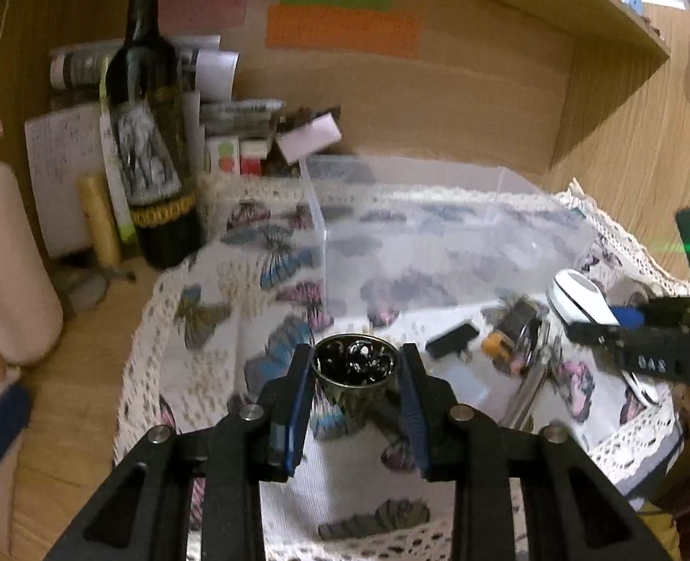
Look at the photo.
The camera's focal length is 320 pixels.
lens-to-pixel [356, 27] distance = 0.316 m
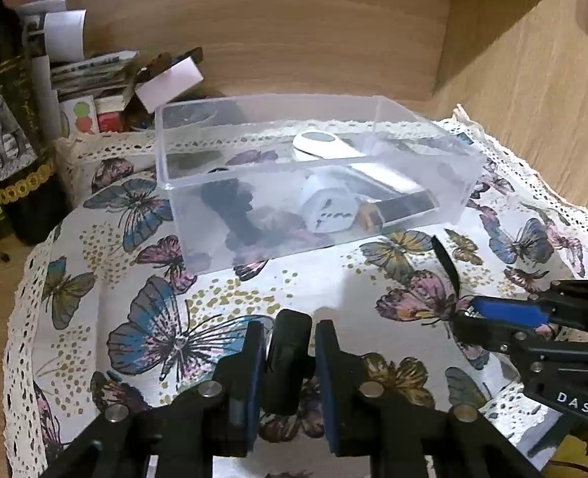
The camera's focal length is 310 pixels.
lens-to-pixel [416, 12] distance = 0.387 m
